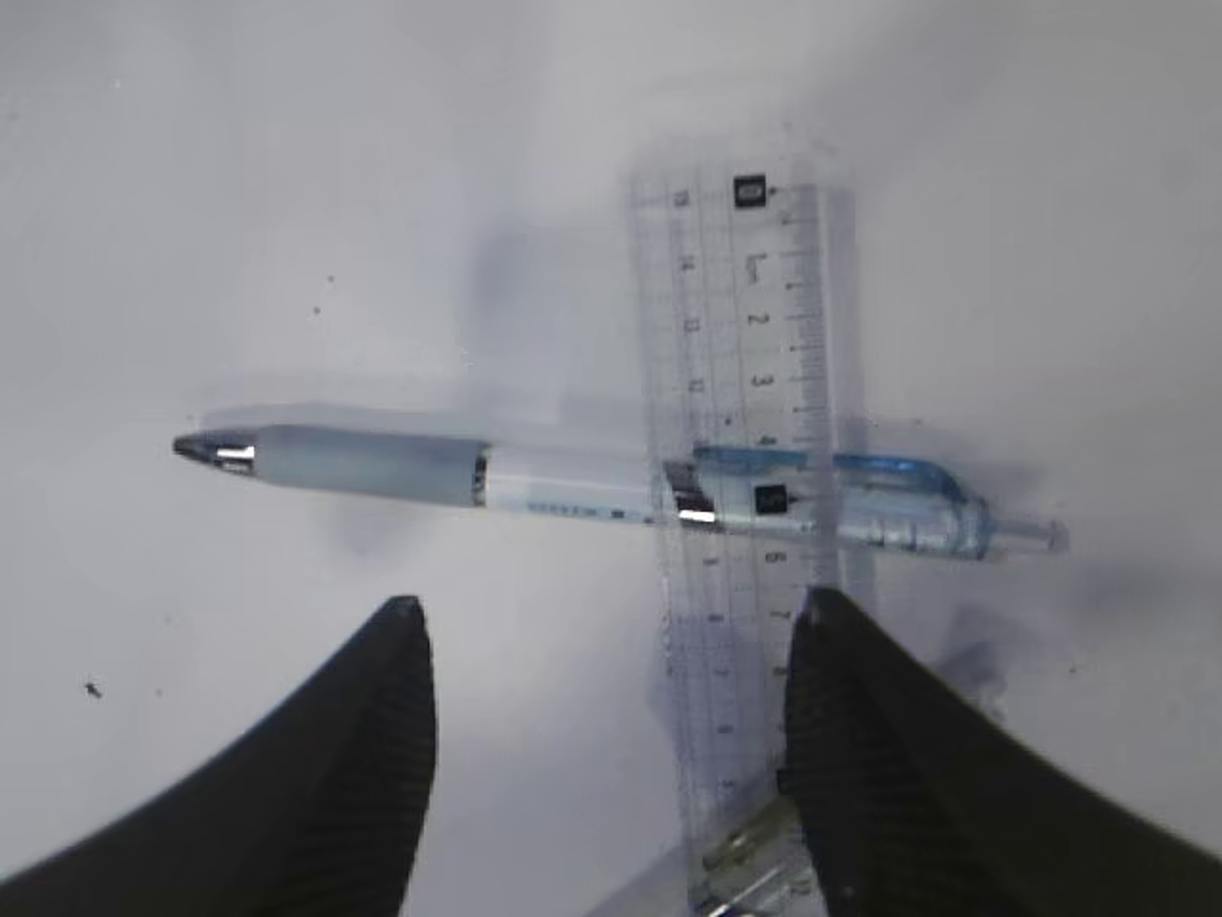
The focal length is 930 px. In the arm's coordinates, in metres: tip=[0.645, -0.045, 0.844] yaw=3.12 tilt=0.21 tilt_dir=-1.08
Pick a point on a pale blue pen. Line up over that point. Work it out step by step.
Pale blue pen: pixel (573, 476)
Going straight down, the gripper lands at: (625, 511)
Gap right in the image ~ -0.009 m
Gap up in the image ~ 0.006 m
Image right, in the arm's axes = (cos(yaw), sin(yaw)) = (cos(3.12), sin(3.12)) = (-1.000, 0.022)
Image up, in the arm's axes = (-sin(yaw), cos(yaw)) = (-0.022, -1.000)
Move = gap right * image right + gap up * image up = -0.009 * (-1.000, 0.022) + 0.006 * (-0.022, -1.000) = (0.009, -0.006) m
Target = tip + move = (0.645, -0.045) + (0.009, -0.006) = (0.654, -0.051) m
Length of the move = sqrt(0.009**2 + (-0.006)**2) = 0.011 m
Lined up to begin with (within 0.02 m)? 0.011 < 0.02, so yes
